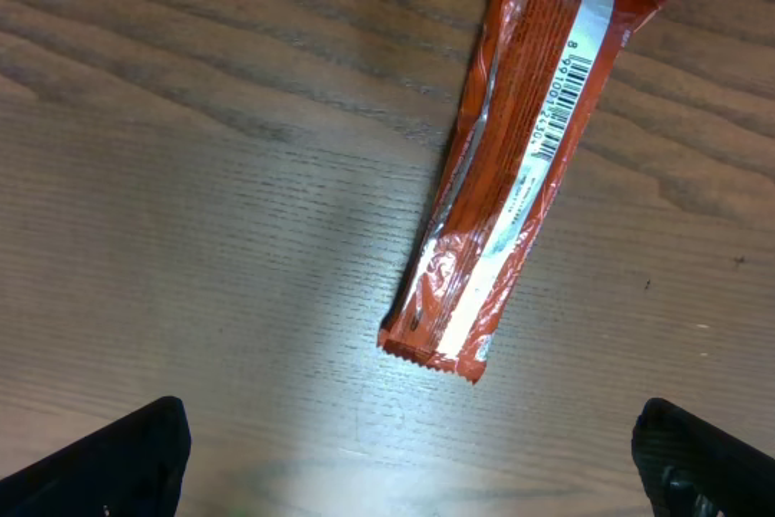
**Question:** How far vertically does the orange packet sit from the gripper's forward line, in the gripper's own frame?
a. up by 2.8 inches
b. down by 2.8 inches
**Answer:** a

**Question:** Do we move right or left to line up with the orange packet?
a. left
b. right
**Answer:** b

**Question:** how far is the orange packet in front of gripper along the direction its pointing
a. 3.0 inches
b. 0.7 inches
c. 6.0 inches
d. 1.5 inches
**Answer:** a

